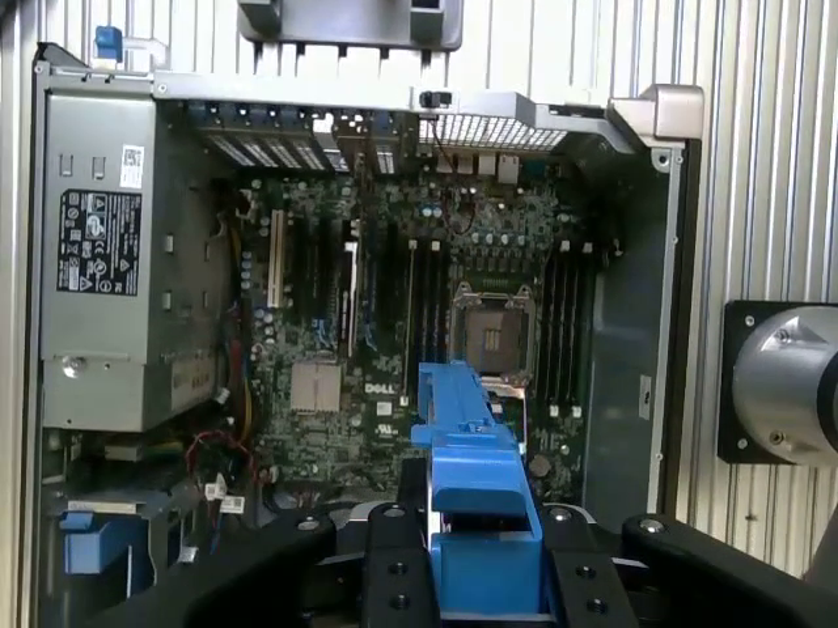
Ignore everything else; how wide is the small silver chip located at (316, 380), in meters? Close to 0.045 m.
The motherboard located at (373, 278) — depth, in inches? Somewhere near 18.2 in.
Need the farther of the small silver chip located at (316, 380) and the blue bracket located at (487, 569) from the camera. The small silver chip is further away.
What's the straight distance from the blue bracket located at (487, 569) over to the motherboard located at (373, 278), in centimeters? About 38.2 cm, straight-line.
